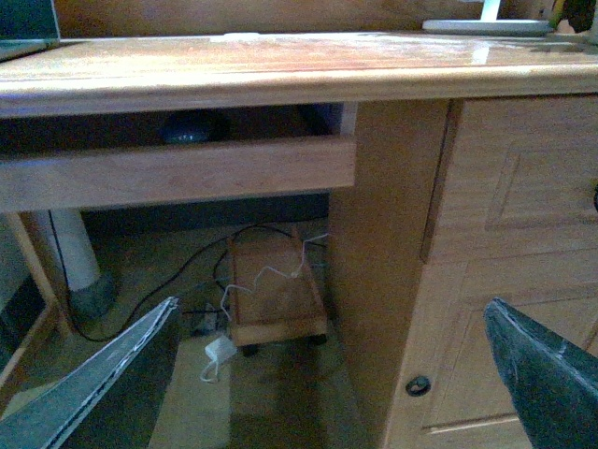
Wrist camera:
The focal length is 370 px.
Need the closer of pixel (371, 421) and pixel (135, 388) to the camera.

Pixel (135, 388)

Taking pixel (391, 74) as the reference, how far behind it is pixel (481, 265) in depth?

162 millimeters

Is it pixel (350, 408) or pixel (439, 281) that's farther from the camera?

Pixel (350, 408)

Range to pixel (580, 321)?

548 millimeters

